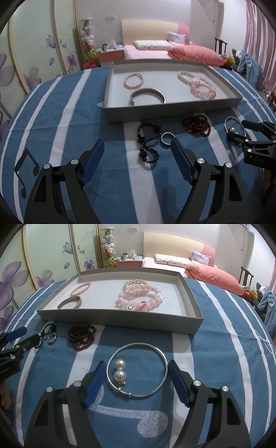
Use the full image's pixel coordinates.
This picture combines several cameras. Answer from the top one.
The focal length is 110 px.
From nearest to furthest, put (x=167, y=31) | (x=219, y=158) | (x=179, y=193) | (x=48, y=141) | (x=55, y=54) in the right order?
1. (x=179, y=193)
2. (x=219, y=158)
3. (x=48, y=141)
4. (x=55, y=54)
5. (x=167, y=31)

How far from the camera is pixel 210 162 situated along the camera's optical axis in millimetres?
114

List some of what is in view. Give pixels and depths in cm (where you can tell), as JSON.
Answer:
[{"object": "black bead bracelet", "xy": [141, 140]}, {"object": "dark red bead bracelet", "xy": [196, 125]}, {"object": "pink bed", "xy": [172, 50], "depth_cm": 125.0}, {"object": "grey tray", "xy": [172, 110], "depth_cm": 15.9}, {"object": "silver ring", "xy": [166, 138]}, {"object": "pink bead bracelet", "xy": [133, 80]}]

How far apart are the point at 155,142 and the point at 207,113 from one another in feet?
0.416

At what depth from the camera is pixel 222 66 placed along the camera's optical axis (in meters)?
1.635

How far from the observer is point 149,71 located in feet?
0.969

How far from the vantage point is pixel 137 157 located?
0.129 metres

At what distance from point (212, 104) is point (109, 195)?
0.218 meters

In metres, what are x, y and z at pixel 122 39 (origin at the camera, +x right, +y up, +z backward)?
(-0.304, 1.425, -1.730)

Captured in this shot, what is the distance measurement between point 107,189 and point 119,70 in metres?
0.290

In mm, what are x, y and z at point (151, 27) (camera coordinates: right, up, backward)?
(273, 1635, -1585)

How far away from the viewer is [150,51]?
4.887 ft

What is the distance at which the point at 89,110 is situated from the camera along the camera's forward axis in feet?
0.616

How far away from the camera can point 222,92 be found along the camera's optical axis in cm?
23.4

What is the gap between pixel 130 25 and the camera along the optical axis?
4.928 feet

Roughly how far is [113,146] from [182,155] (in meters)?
0.094

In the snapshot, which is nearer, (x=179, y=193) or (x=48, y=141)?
(x=179, y=193)

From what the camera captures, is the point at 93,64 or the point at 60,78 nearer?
the point at 60,78
